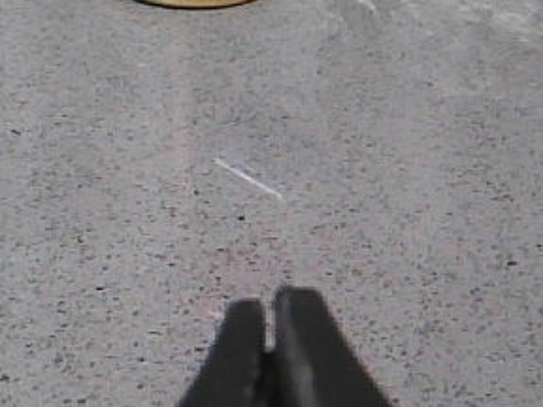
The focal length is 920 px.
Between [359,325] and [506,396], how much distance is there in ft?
0.183

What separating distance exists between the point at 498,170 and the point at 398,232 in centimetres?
7.8

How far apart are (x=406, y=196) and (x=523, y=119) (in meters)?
0.109

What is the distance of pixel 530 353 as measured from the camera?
331 mm

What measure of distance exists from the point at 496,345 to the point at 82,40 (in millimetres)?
306

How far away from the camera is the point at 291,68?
20.23 inches

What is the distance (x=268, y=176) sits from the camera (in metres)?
0.417

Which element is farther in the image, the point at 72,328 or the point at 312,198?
the point at 312,198

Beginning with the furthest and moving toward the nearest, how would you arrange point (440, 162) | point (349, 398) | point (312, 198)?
point (440, 162) → point (312, 198) → point (349, 398)

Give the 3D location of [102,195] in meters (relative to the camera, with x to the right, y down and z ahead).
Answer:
(-0.072, -0.004, 0.395)

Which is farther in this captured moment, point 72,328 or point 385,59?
point 385,59

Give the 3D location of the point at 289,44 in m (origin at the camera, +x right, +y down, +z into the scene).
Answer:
(0.011, -0.094, 0.541)

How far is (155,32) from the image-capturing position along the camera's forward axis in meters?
0.540

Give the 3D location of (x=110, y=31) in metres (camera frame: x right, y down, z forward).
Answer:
(-0.095, -0.102, 0.538)

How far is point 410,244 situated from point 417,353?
6.4cm

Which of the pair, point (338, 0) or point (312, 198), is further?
point (338, 0)

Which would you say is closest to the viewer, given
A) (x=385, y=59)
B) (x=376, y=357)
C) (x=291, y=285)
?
(x=376, y=357)

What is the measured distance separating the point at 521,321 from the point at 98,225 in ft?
0.552

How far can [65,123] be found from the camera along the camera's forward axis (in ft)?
1.454

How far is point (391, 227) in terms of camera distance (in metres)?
0.389

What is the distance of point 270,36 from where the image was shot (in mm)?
547

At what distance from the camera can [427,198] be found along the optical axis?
0.409 meters

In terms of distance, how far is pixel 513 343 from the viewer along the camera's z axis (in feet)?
1.097
